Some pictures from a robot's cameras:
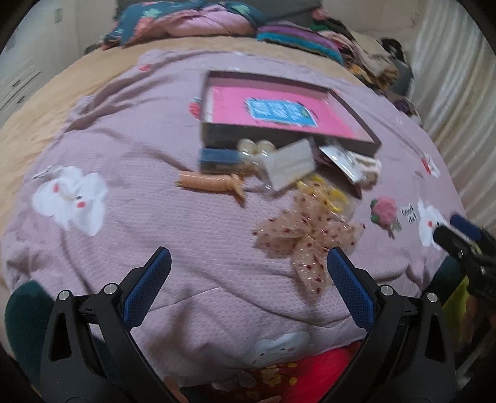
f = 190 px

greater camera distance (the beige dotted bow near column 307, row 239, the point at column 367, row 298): The beige dotted bow near column 307, row 239
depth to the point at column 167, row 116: 0.27 m
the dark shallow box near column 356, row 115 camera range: 0.33 m
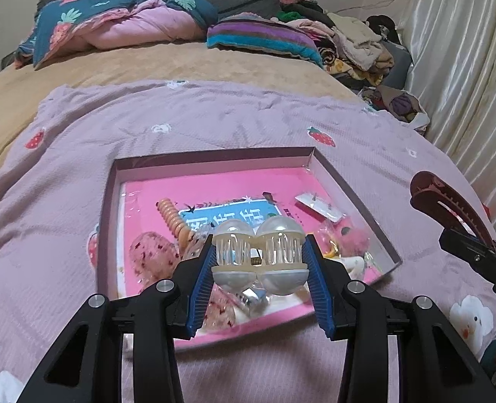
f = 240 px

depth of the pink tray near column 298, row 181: 0.35 m
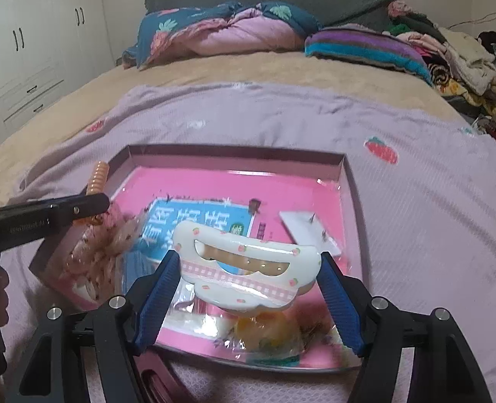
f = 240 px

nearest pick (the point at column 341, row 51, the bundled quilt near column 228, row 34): The point at column 341, row 51
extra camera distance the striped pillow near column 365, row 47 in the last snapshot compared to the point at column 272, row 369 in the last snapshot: 0.66 m
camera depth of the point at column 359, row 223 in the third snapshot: 0.19 m
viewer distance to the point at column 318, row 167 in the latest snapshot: 0.27 m
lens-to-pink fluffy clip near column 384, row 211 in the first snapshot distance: 0.20 m
